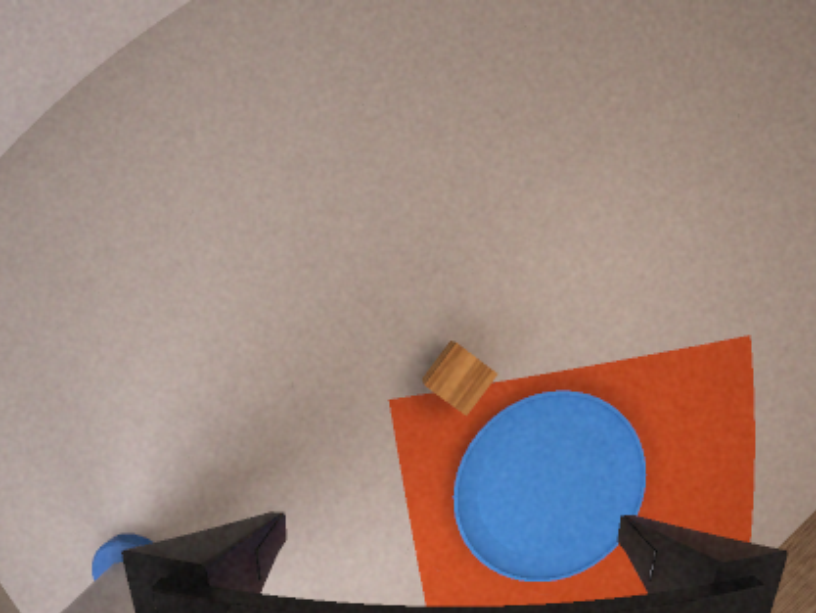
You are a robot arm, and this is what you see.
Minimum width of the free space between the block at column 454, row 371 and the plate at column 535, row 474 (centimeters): 2.1 centimetres
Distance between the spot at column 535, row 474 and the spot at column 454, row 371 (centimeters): 11.4 centimetres
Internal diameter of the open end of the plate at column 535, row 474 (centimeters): 15.5 centimetres
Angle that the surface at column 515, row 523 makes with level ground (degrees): 0°
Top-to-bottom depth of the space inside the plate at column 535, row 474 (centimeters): 0.9 centimetres
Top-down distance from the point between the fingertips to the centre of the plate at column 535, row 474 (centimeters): 12.3 centimetres
